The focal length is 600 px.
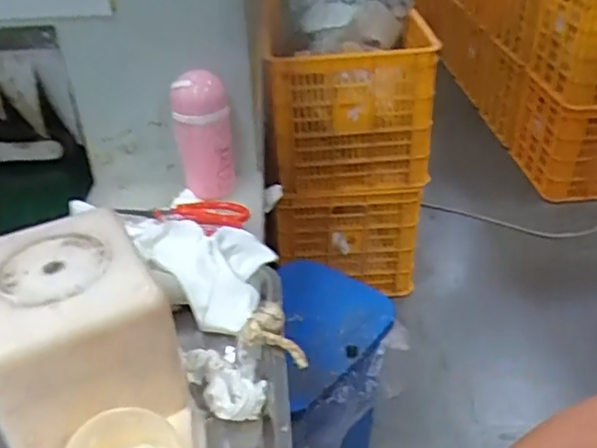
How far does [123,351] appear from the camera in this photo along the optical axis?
0.42m

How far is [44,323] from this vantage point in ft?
1.32

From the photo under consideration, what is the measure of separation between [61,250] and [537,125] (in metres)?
1.90

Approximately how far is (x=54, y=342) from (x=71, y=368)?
0.03 metres

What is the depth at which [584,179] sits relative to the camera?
2.10 m

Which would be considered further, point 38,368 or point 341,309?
point 341,309

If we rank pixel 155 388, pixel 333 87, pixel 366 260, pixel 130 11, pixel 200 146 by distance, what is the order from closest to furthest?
1. pixel 155 388
2. pixel 130 11
3. pixel 200 146
4. pixel 333 87
5. pixel 366 260

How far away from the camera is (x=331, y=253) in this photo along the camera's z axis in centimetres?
179.7

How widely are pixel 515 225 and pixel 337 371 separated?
4.536ft

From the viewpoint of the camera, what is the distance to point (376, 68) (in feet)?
4.36

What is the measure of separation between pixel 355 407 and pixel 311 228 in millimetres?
738

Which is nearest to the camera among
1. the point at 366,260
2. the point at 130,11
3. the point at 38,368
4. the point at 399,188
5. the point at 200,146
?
the point at 38,368

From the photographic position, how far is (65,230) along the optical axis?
48.5 centimetres

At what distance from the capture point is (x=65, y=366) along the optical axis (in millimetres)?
404

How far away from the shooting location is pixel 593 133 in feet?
6.40

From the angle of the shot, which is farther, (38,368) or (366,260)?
(366,260)

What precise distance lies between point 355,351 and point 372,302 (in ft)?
0.45

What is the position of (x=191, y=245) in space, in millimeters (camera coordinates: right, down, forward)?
(-121, 24, 678)

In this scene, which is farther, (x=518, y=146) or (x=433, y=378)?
(x=518, y=146)

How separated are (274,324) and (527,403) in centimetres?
135.8

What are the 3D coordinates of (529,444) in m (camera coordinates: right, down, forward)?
(0.136, 0.130, 0.355)

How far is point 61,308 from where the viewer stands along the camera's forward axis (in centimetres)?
41.3

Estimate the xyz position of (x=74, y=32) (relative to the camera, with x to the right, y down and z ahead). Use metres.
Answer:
(-0.293, -0.250, 0.789)
